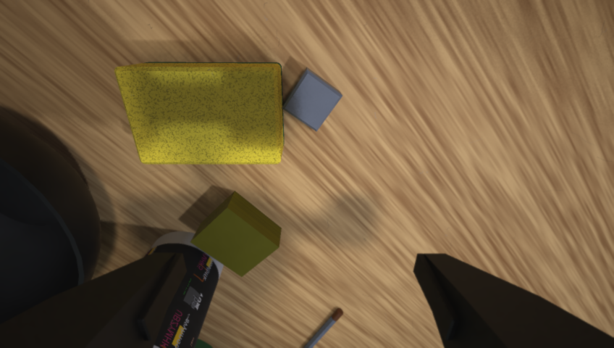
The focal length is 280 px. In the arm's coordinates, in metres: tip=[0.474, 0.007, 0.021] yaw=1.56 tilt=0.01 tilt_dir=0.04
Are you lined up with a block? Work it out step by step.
Block: pixel (311, 99)
Where the gripper would land: (302, 154)
Offset right in the picture ≈ 0.006 m
Offset up in the picture ≈ 0.044 m
Picture right, in the arm's axes = (cos(yaw), sin(yaw)) = (cos(1.56), sin(1.56)) = (0.011, 1.000)
Picture up, in the arm's axes = (-sin(yaw), cos(yaw)) = (-1.000, 0.011)
Move = offset right × picture right + offset up × picture up = 0.006 × (0.011, 1.000) + 0.044 × (-1.000, 0.011) = (-0.044, 0.006) m
New position = tip + move = (0.474, 0.007) + (-0.044, 0.006) = (0.430, 0.013) m
Distance to move = √((-0.044)² + 0.006²) = 0.044 m
Lined up (within 0.02 m)? 0.044 ≥ 0.02, so no
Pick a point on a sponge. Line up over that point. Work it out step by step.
Sponge: pixel (204, 112)
Where the gripper would land: (302, 154)
Offset right in the picture ≈ -0.054 m
Offset up in the picture ≈ 0.039 m
Picture right, in the arm's axes = (cos(yaw), sin(yaw)) = (cos(1.56), sin(1.56)) = (0.011, 1.000)
Picture up, in the arm's axes = (-sin(yaw), cos(yaw)) = (-1.000, 0.011)
Move = offset right × picture right + offset up × picture up = -0.054 × (0.011, 1.000) + 0.039 × (-1.000, 0.011) = (-0.040, -0.054) m
New position = tip + move = (0.474, 0.007) + (-0.040, -0.054) = (0.434, -0.047) m
Distance to move = √((-0.040)² + (-0.054)²) = 0.067 m
Lined up to begin with (within 0.02 m)? 0.067 ≥ 0.02, so no
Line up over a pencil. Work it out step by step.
Pencil: pixel (324, 328)
Where the gripper would land: (302, 154)
Offset right in the picture ≈ 0.024 m
Offset up in the picture ≈ -0.189 m
Picture right, in the arm's axes = (cos(yaw), sin(yaw)) = (cos(1.56), sin(1.56)) = (0.011, 1.000)
Picture up, in the arm's axes = (-sin(yaw), cos(yaw)) = (-1.000, 0.011)
Move = offset right × picture right + offset up × picture up = 0.024 × (0.011, 1.000) + (-0.189) × (-1.000, 0.011) = (0.189, 0.022) m
New position = tip + move = (0.474, 0.007) + (0.189, 0.022) = (0.663, 0.029) m
Distance to move = √(0.189² + 0.022²) = 0.190 m
Lined up to begin with (within 0.02 m)? 0.190 ≥ 0.02, so no
